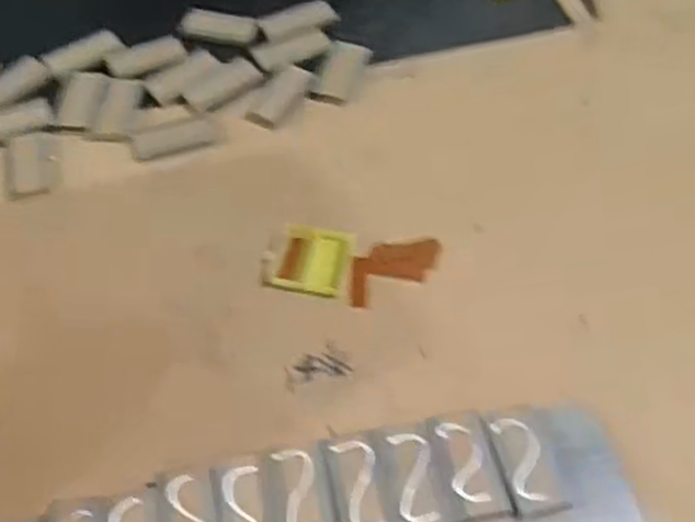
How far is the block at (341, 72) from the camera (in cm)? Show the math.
Edge pixels: (351, 43), (328, 101)
True span ≈ 6.8 cm
Apparent span = √((351 - 328)² + (101 - 43)²) = 62 px
Focal length ≈ 810 px
Distance = focal length × true span / apparent span = 810 × 6.8 / 62 = 88.8 cm
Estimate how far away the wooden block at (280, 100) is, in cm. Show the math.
Edge pixels: (301, 68), (255, 124)
True span ≈ 7.6 cm
Apparent span = √((301 - 255)² + (124 - 68)²) = 72 px
Distance = focal length × true span / apparent span = 810 × 7.6 / 72 = 85.5 cm
